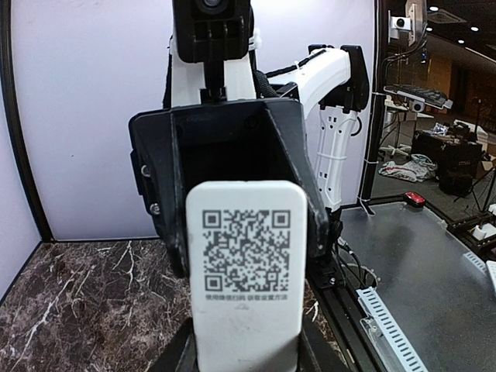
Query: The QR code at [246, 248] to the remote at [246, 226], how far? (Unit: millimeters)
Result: roughly 6 millimeters
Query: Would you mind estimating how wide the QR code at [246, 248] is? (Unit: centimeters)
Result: roughly 2.5 centimeters
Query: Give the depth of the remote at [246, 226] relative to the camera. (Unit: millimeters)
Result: roughly 76 millimeters
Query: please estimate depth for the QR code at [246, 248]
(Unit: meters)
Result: roughly 0.076 meters
